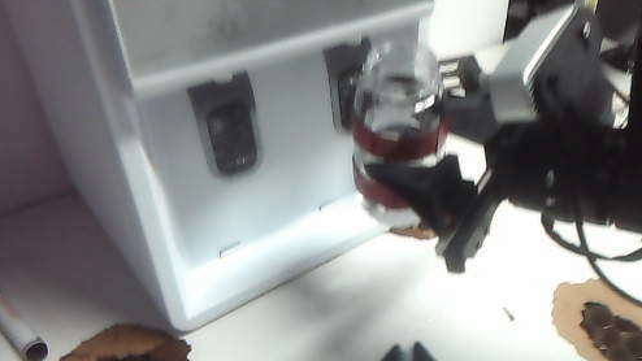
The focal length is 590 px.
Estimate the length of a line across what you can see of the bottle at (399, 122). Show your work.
Physical span ≈ 12.3 cm
Edge pixels: (399, 43), (399, 227)
Apparent span = 227 - 43 = 184 px
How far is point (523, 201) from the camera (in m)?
0.33
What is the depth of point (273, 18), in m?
0.36
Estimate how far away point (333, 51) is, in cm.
42.9
